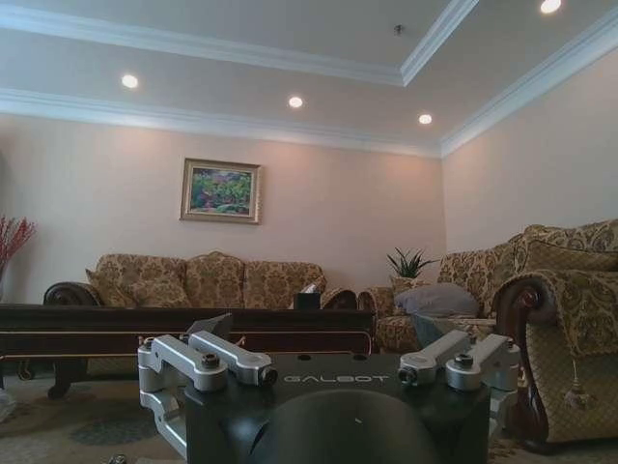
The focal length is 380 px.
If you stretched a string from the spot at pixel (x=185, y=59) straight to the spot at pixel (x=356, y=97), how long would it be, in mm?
Roughly 1593 mm.

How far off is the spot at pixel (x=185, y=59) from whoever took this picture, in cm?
Approximately 312.0 cm.

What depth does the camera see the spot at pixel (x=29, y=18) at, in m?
It's 2.786 m away.

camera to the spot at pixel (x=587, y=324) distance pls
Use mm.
Estimated at 1295 mm.

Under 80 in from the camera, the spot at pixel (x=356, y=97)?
no

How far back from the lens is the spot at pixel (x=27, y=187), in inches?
About 138.1 in from the camera.

